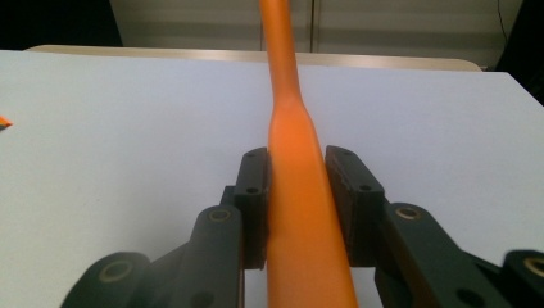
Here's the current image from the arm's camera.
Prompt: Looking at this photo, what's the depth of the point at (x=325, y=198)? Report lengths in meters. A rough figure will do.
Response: ~0.09 meters.

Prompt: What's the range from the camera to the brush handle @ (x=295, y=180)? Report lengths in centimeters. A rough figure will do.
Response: ~9 centimeters.

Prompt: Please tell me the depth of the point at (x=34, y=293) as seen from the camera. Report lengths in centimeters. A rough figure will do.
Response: ~14 centimeters.

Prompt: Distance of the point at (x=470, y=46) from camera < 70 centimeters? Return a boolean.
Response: False

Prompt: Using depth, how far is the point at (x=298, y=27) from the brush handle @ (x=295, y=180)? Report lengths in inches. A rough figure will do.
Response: ~56 inches.

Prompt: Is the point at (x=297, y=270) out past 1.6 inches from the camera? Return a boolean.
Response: True

